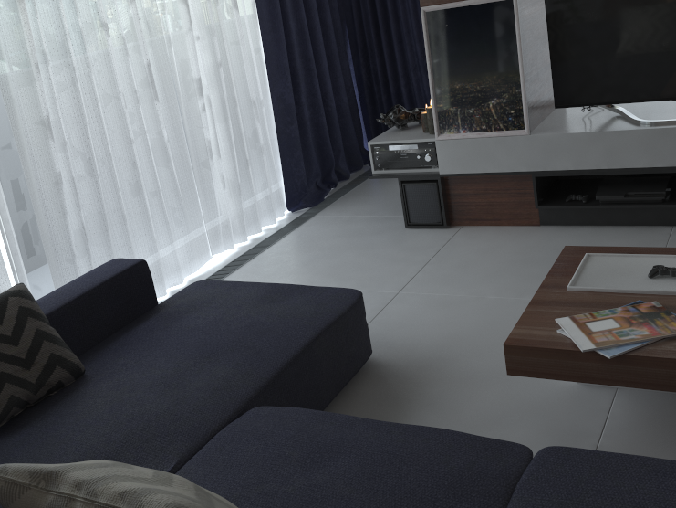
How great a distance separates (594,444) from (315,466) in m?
0.93

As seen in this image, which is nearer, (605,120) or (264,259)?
(605,120)

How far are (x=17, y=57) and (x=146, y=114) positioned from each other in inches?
33.2

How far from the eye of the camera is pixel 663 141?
3.82 meters

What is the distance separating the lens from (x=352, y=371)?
299cm

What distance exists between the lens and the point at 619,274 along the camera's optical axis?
2.73m

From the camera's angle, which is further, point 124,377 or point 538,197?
point 538,197

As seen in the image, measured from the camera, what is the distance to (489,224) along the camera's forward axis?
4430 millimetres

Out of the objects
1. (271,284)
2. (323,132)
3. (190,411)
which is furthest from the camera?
(323,132)

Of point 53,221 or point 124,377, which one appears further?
point 53,221

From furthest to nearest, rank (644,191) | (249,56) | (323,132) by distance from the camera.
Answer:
1. (323,132)
2. (249,56)
3. (644,191)

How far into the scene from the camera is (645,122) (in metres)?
3.91

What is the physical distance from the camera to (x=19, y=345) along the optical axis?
2.52 meters

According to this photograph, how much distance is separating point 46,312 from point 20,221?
103 cm

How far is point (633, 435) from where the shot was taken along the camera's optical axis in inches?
97.9

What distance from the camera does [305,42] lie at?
5.33 meters

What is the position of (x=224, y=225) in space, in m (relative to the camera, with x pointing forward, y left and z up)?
(4.68, 0.66, 0.17)

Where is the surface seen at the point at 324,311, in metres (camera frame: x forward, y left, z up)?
(2.95, 0.05, -0.21)

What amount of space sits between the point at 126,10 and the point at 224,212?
4.27ft

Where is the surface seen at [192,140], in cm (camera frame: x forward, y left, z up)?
(442, 81, 63)

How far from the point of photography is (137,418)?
2326 millimetres

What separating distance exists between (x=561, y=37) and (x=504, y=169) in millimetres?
715

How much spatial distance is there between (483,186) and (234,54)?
1661mm
